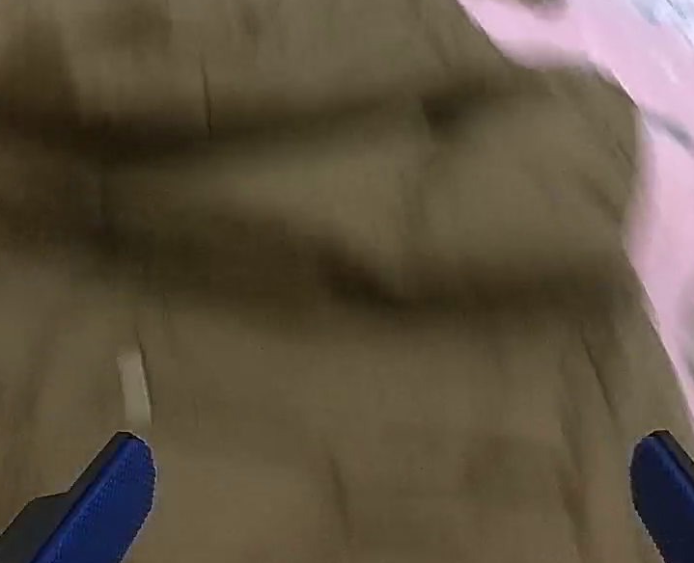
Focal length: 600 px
What depth would a depth sensor at the camera report for the point at (x=377, y=472), in inches? Answer: 8
What depth would a depth sensor at the camera report for the point at (x=683, y=53), in inches? Answer: 23
What depth would a depth sensor at the camera report for the point at (x=413, y=249), in inches? Answer: 10
What depth would a depth sensor at the camera report for the point at (x=512, y=399), in inches? Answer: 9
What depth would a depth sensor at the camera report for the point at (x=291, y=312), in inches? Answer: 10
What depth would a depth sensor at the camera report for the point at (x=480, y=170), in inches? Answer: 11
